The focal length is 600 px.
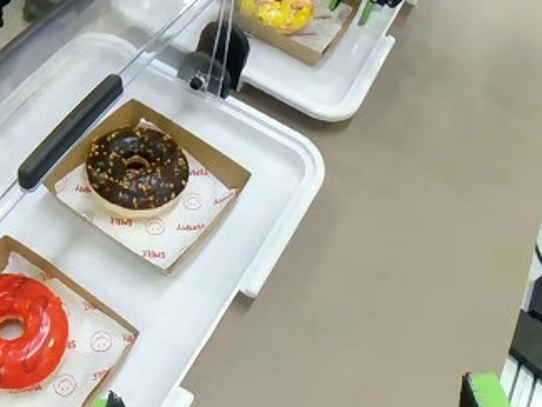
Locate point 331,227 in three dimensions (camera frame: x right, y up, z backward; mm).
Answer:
(58, -23, -584)

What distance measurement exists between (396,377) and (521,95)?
45.4cm

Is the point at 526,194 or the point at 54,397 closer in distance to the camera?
the point at 54,397

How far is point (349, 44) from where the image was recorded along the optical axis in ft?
2.36

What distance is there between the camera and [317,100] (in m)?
0.65

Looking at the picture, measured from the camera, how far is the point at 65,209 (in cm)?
51.5

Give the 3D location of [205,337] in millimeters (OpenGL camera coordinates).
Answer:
(-52, -108, -475)

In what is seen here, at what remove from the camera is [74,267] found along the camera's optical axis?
0.49 metres

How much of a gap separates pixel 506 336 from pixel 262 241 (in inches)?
10.43

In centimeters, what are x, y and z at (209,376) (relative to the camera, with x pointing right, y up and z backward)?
(-5.0, -14.1, -48.0)

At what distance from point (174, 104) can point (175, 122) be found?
0.076 ft

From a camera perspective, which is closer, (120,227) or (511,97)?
(120,227)

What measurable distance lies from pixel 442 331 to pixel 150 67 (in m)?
0.39

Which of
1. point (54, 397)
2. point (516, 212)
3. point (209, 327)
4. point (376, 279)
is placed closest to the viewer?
point (54, 397)

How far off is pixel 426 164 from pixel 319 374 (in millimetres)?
278

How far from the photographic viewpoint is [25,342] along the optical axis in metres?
0.42

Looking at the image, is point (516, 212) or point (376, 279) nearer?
point (376, 279)

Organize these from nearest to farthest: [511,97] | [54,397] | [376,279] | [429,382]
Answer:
[54,397], [429,382], [376,279], [511,97]

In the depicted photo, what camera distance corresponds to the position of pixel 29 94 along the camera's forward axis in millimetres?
379

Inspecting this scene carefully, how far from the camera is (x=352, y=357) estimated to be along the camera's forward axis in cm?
51.9

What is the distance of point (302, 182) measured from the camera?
0.58 m

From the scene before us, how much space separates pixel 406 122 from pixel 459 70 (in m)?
0.15

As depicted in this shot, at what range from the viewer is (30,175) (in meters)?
0.31
